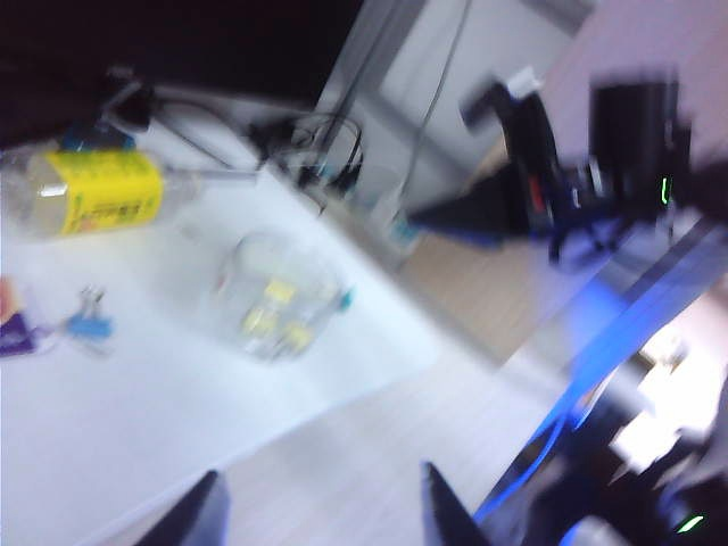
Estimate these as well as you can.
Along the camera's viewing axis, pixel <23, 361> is 0.325 m out.
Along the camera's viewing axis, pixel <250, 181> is 0.634 m out.
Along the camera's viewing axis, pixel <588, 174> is 0.335 m out.
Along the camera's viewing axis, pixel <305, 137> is 0.817 m out.
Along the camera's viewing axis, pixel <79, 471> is 0.296 m out.
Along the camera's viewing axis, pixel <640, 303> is 0.709 m out.
